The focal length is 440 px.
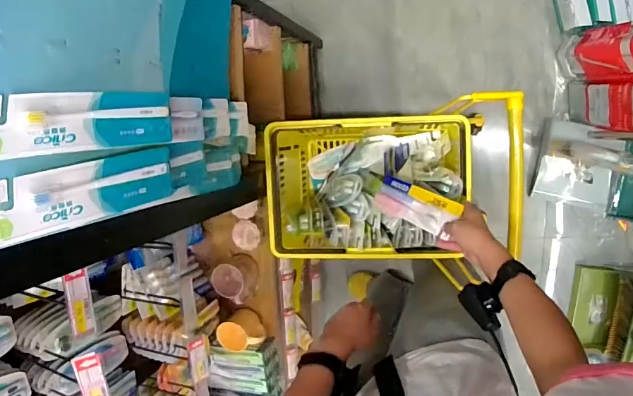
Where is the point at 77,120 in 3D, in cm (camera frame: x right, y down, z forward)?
(-23.9, -7.7, 38.6)

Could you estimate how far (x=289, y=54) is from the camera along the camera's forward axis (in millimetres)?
1221

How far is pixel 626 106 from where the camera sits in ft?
2.847

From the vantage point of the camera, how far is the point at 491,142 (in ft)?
4.349

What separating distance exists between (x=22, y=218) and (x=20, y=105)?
0.351 ft

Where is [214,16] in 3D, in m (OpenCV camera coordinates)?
(-0.172, -0.316, 0.696)

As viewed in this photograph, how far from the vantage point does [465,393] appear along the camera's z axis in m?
0.458

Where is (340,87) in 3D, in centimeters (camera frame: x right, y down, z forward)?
(8.2, -36.3, 141.0)

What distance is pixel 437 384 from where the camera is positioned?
48.7cm

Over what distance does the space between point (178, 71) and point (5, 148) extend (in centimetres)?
33.2

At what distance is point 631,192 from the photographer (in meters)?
1.221

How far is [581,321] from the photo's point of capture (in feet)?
4.098

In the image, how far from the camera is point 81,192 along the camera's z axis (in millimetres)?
399

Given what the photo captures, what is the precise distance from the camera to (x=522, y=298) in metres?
0.483

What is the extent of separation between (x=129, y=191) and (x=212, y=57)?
34.0 cm

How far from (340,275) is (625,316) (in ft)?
3.377

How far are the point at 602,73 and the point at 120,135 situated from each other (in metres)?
1.131
